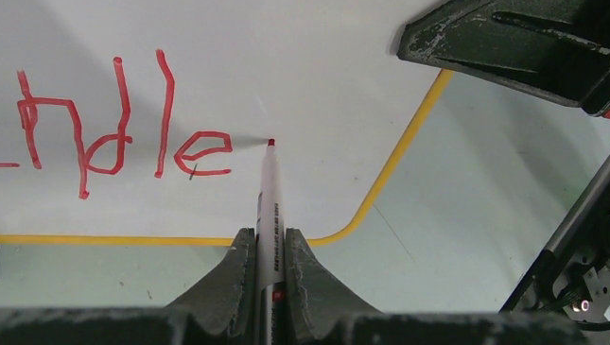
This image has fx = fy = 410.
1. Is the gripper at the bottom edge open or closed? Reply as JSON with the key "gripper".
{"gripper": "closed"}
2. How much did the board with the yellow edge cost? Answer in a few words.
Can't tell from the photo.
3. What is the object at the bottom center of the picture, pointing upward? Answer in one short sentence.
It is a marker with a white body and a red tip.
4. What's the distance from my viewpoint to point 132,186? Tell me briefly.
Around 0.186m.
